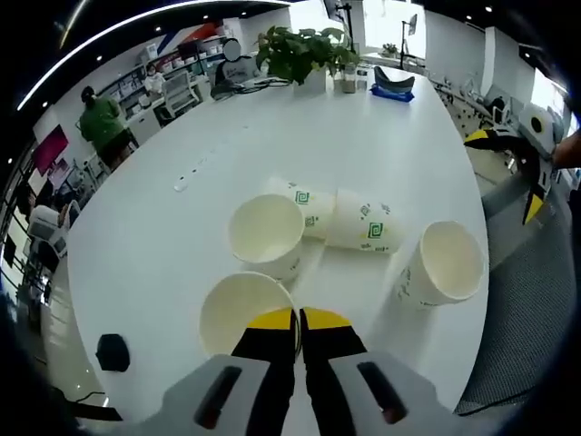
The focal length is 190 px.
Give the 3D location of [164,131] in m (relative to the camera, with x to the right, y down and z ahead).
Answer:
(-0.608, -0.401, 0.676)

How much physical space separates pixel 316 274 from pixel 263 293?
0.111 m

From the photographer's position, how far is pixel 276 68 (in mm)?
567

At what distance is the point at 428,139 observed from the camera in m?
0.379

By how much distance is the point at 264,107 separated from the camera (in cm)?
58.6

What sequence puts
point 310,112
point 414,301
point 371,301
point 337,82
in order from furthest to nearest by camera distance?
1. point 337,82
2. point 310,112
3. point 371,301
4. point 414,301

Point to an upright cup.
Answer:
(265,234)

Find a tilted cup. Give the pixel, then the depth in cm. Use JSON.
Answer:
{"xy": [440, 265], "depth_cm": 13.8}

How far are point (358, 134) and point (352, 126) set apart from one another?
0.045m

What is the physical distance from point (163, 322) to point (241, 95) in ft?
3.052

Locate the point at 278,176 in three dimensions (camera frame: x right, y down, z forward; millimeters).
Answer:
(-30, -72, 334)

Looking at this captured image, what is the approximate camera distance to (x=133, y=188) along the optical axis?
412 millimetres

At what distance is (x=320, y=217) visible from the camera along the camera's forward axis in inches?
7.89

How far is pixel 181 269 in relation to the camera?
0.240 metres

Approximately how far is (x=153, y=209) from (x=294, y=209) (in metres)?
0.345

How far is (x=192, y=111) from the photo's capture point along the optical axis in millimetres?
776

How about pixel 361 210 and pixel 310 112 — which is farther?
pixel 310 112

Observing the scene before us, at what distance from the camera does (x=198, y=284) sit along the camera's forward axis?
0.734 feet

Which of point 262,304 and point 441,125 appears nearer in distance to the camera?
point 262,304
